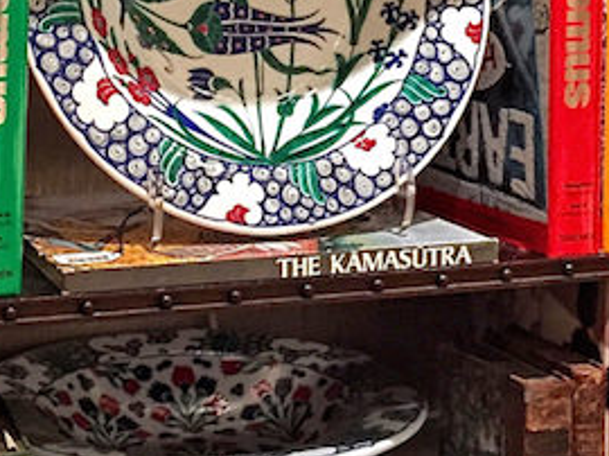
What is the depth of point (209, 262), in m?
1.088
